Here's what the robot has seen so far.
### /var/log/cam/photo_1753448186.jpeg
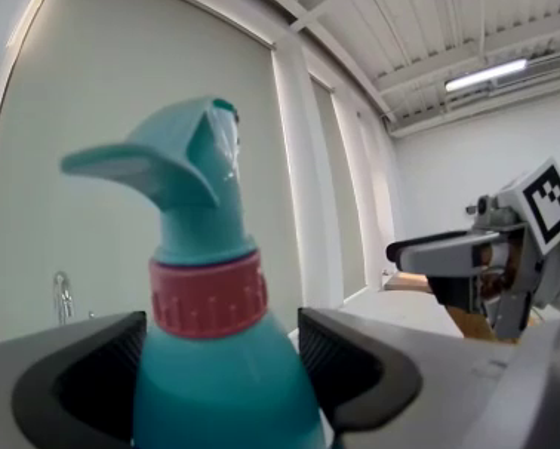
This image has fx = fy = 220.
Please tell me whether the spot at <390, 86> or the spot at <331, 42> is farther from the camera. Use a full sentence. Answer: Of the spot at <390, 86> and the spot at <331, 42>, the one with the larger depth is the spot at <390, 86>.
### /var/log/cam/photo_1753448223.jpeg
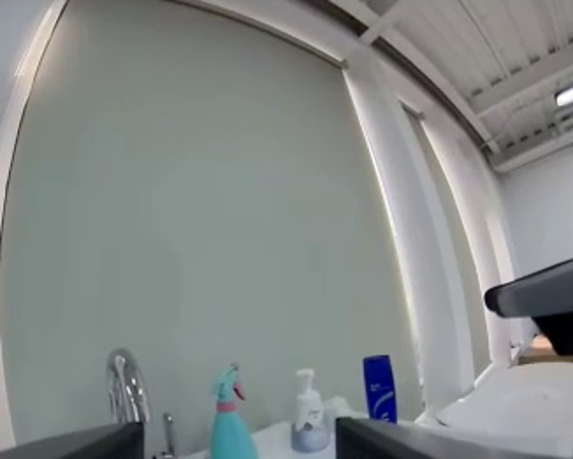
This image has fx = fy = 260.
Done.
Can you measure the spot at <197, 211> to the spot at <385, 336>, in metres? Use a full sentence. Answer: The direct distance between the spot at <197, 211> and the spot at <385, 336> works out to 0.85 m.
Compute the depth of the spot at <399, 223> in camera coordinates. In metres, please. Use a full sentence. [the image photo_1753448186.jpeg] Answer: From the look of it, the spot at <399, 223> is 2.97 m from the camera.
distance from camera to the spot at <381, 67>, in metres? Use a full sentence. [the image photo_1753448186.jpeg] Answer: From where the picture was taken, the spot at <381, 67> is about 2.45 m away.
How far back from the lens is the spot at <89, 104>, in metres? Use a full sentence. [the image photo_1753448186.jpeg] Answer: The distance between the camera and the spot at <89, 104> comes out to 0.55 m.
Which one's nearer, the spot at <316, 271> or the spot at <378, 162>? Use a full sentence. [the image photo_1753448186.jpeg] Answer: Weighing the spot at <316, 271> against the spot at <378, 162> for camera distance, the nearer is the spot at <316, 271>.
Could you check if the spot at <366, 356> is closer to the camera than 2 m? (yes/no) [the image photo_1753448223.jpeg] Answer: yes
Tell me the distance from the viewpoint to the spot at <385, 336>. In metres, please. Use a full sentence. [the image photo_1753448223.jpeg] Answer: Looking through the camera, the spot at <385, 336> is about 0.99 m away.
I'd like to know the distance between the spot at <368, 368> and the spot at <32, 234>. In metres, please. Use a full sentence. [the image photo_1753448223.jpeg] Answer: As the crow flies, the spot at <368, 368> to the spot at <32, 234> is 0.76 m.
